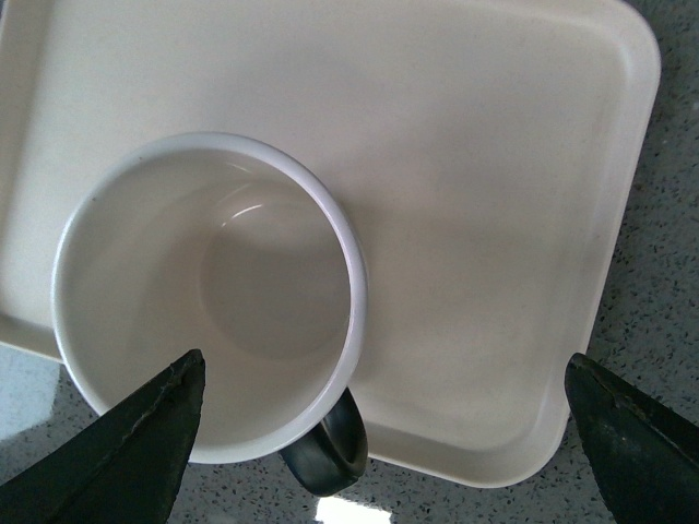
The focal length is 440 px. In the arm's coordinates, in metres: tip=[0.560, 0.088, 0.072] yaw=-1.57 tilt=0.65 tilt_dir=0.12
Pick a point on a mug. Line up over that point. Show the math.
Mug: pixel (210, 245)
Where the gripper would land: (383, 343)
Error right in the picture ≈ -0.085 m
Error up in the picture ≈ 0.045 m
Picture right, in the arm's axes = (cos(yaw), sin(yaw)) = (cos(-1.57), sin(-1.57)) = (0.001, -1.000)
Picture up, in the arm's axes = (-sin(yaw), cos(yaw)) = (1.000, 0.001)
Move = error right * picture right + error up * picture up = -0.085 * (0.001, -1.000) + 0.045 * (1.000, 0.001) = (0.045, 0.085) m
New position = tip + move = (0.560, 0.088) + (0.045, 0.085) = (0.605, 0.173) m
Distance to move = sqrt(0.045^2 + 0.085^2) = 0.096 m
Lined up to begin with (within 0.02 m)? 0.096 >= 0.02, so no
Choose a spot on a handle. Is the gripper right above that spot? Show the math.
Handle: pixel (326, 459)
Where the gripper would land: (383, 343)
Error right in the picture ≈ -0.018 m
Error up in the picture ≈ -0.032 m
Picture right, in the arm's axes = (cos(yaw), sin(yaw)) = (cos(-1.57), sin(-1.57)) = (0.001, -1.000)
Picture up, in the arm's axes = (-sin(yaw), cos(yaw)) = (1.000, 0.001)
Move = error right * picture right + error up * picture up = -0.018 * (0.001, -1.000) + (-0.032) * (1.000, 0.001) = (-0.032, 0.018) m
New position = tip + move = (0.560, 0.088) + (-0.032, 0.018) = (0.528, 0.106) m
Distance to move = sqrt((-0.032)^2 + 0.018^2) = 0.037 m
Lined up (within 0.02 m)? 0.037 >= 0.02, so no
